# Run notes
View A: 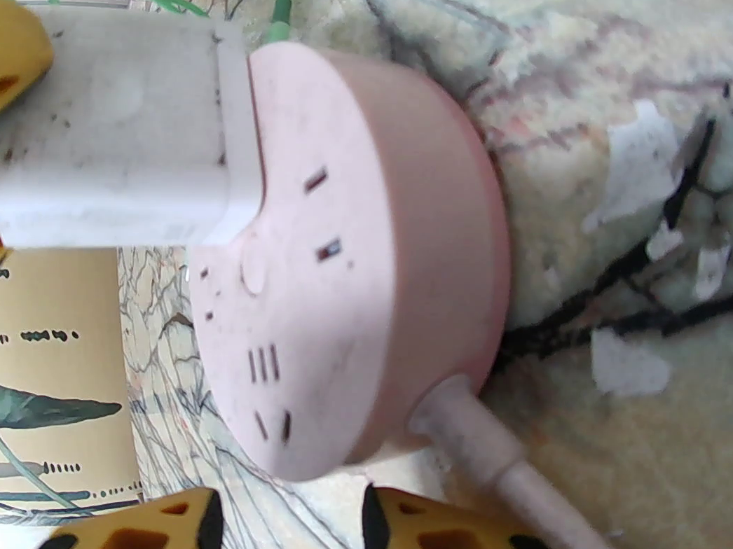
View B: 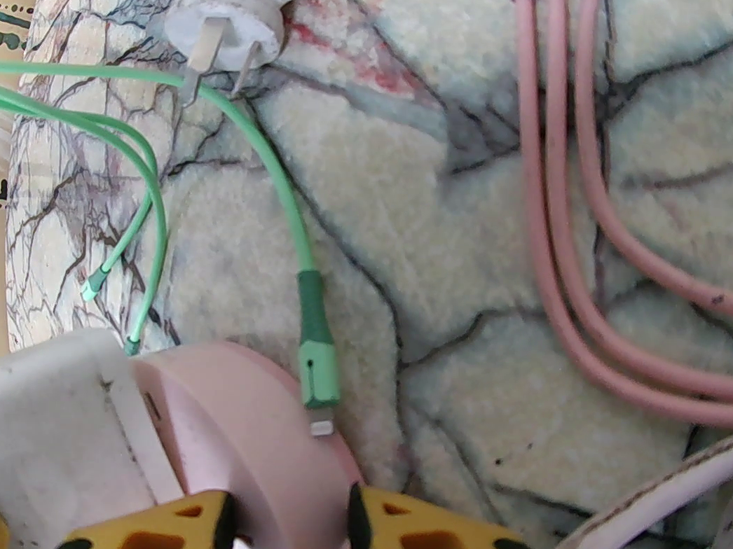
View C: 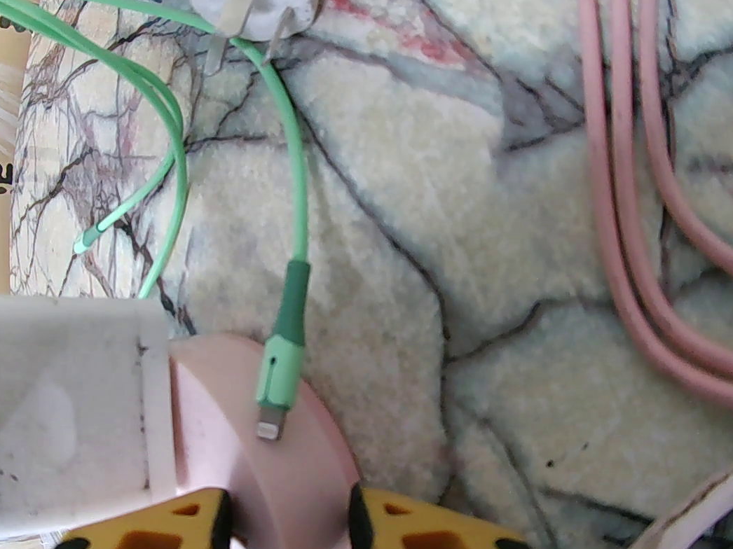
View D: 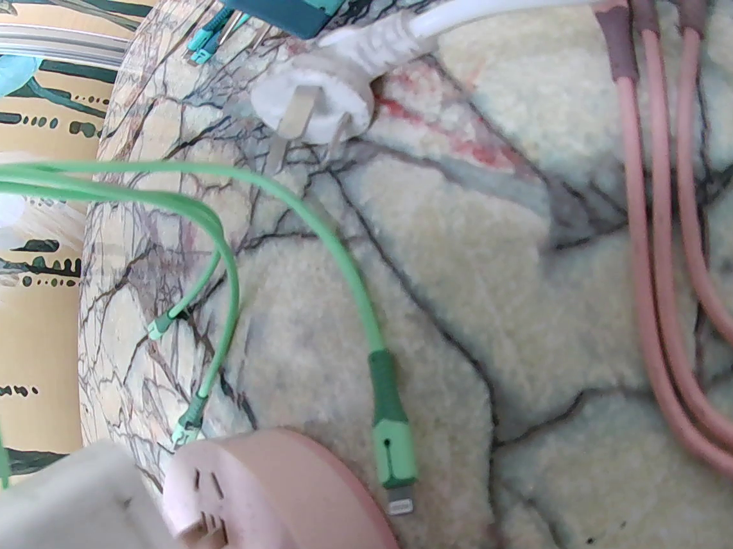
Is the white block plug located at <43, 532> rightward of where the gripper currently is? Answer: no
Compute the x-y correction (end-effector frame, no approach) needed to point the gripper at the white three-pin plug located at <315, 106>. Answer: 0.009 m to the left / 0.090 m up
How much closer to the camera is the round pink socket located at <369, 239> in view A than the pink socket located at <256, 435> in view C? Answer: 0.020 m
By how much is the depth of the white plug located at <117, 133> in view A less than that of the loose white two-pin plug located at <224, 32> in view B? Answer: 0.023 m
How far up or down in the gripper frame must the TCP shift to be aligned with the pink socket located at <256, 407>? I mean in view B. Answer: 0.007 m up
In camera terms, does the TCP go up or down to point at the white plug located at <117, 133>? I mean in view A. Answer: up
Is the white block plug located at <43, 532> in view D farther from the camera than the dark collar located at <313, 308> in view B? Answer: no
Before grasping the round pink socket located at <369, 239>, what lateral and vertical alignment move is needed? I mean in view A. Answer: 0.008 m to the right / 0.052 m up
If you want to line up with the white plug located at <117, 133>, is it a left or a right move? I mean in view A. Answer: left
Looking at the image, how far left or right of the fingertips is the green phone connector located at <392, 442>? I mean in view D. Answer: 0.009 m to the right
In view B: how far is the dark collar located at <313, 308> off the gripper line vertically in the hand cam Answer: 0.021 m up
